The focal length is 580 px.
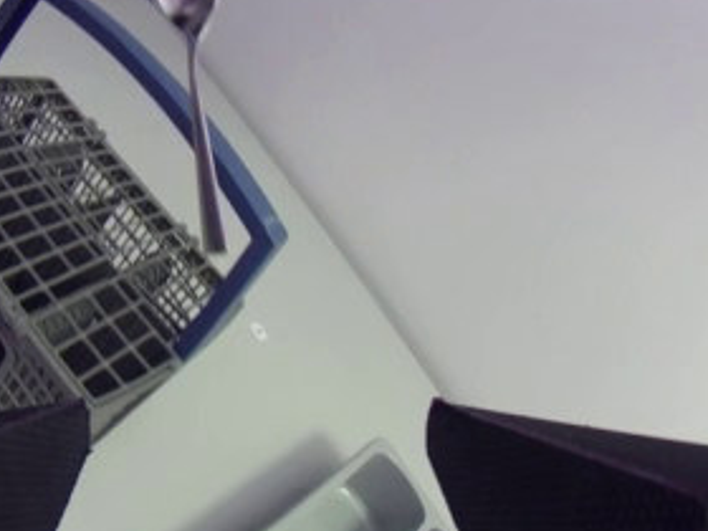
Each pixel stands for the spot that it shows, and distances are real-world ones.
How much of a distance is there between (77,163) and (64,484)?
278 mm

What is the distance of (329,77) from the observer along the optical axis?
801mm

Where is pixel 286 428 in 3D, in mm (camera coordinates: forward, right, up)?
(490, -57, -144)

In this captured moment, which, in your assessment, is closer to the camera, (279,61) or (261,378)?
(261,378)

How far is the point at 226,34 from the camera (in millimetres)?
874

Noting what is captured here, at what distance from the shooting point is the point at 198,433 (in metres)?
0.412

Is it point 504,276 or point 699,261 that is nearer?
point 699,261

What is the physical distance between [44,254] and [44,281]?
0.059ft

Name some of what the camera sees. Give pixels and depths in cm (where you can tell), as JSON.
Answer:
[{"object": "basket", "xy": [26, 221], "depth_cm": 26.1}, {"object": "hanging spoon", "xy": [185, 6]}]

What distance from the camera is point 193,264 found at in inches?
13.17

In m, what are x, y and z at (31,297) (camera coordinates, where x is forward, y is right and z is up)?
(0.235, -0.148, -0.015)

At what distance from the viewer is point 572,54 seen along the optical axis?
646 mm

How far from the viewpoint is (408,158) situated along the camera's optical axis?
2.499 feet

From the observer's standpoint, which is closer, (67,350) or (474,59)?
(67,350)

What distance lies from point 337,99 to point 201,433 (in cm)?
54.0

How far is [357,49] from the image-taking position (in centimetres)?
77.5

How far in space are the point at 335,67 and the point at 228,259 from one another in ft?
1.182

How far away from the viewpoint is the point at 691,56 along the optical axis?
1.891ft
